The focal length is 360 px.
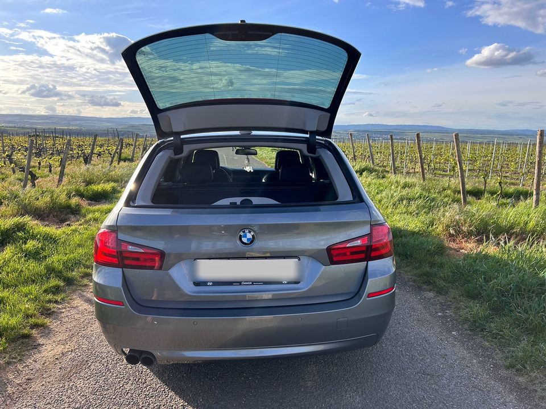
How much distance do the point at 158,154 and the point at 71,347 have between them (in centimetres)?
166

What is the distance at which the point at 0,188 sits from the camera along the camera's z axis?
796cm

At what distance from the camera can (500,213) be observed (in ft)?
19.0

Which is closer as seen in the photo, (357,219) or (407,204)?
(357,219)

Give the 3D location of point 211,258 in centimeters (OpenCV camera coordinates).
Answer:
(-32, 28, 190)

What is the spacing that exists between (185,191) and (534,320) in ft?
9.85

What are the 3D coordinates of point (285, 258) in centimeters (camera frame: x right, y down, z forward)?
(7, 29, 195)

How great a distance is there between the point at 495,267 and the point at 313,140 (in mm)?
2648

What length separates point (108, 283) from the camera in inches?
76.5

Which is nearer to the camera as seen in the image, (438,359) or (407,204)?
(438,359)

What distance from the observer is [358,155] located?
35.7 m

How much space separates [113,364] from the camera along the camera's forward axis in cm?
254

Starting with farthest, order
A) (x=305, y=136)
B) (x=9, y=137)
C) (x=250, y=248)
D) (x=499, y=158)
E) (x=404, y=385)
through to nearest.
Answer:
1. (x=9, y=137)
2. (x=499, y=158)
3. (x=305, y=136)
4. (x=404, y=385)
5. (x=250, y=248)

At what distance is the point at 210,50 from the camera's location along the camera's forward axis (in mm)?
2666

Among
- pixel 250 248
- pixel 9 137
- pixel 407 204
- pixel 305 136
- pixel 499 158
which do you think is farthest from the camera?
pixel 9 137

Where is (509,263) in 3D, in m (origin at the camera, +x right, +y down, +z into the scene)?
(2.54, 0.63, 3.86)

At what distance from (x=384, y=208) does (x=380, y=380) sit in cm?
519

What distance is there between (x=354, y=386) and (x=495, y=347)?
1.28 meters

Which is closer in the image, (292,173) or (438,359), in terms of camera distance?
(438,359)

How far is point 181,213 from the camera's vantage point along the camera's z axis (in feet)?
6.31

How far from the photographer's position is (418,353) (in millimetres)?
2670

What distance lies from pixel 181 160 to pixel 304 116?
4.59 feet

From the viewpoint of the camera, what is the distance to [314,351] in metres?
1.98
